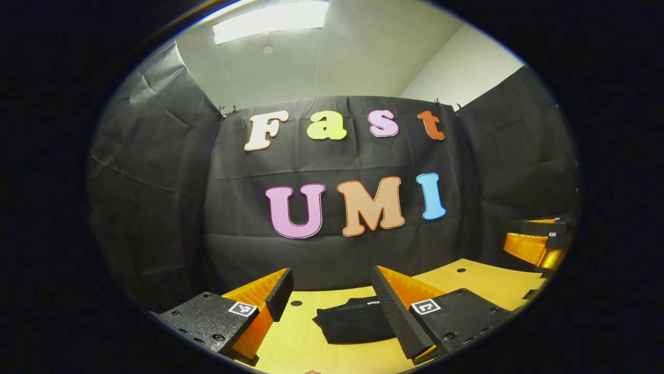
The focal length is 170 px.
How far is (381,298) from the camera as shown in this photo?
0.320 ft

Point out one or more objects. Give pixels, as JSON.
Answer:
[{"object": "wooden table", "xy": [482, 280]}]

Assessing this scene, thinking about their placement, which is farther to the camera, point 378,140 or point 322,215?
point 378,140

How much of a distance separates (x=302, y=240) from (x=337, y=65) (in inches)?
85.77

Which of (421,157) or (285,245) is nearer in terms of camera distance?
(285,245)

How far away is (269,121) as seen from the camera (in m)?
0.915

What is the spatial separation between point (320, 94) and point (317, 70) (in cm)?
50.0

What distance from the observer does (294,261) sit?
0.698m

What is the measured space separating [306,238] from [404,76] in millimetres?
2590

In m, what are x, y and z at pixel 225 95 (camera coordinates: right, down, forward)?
(-1.502, -1.494, 1.605)

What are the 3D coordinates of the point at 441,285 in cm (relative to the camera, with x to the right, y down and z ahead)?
(49.1, 49.0, 48.8)

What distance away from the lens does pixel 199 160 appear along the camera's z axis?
0.681m

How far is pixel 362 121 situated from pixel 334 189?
0.512m

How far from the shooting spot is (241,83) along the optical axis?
1.494 metres

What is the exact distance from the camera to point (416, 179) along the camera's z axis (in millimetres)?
810

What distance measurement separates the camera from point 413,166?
832mm

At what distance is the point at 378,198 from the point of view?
0.780m

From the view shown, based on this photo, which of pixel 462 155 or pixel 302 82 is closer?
pixel 462 155
